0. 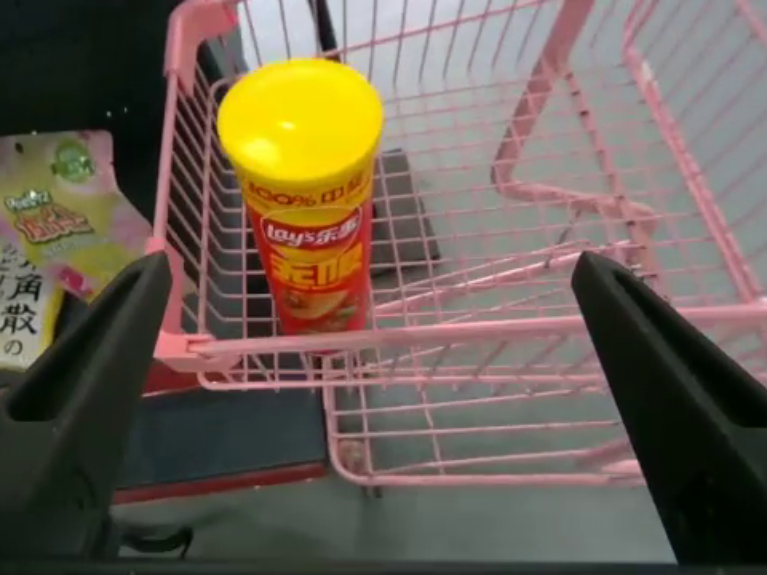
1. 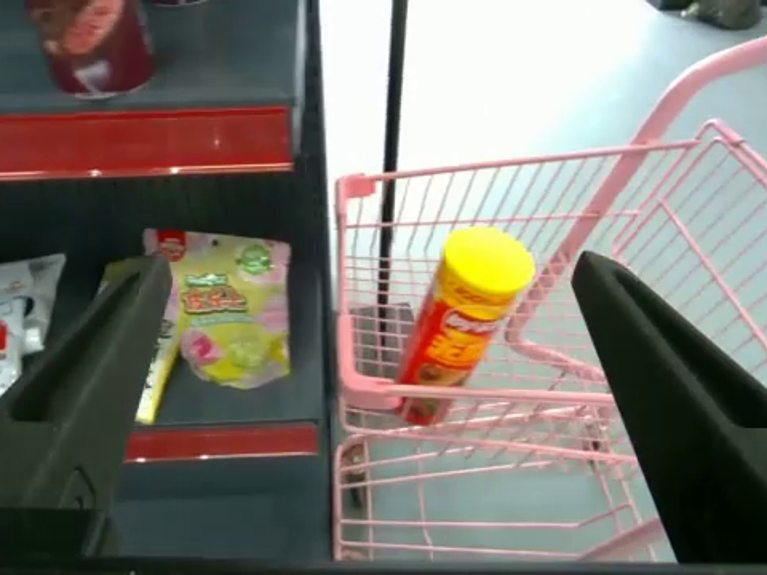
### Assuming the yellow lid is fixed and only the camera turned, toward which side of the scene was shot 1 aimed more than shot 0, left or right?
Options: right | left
left

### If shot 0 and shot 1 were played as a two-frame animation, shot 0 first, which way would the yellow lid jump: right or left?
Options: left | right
right

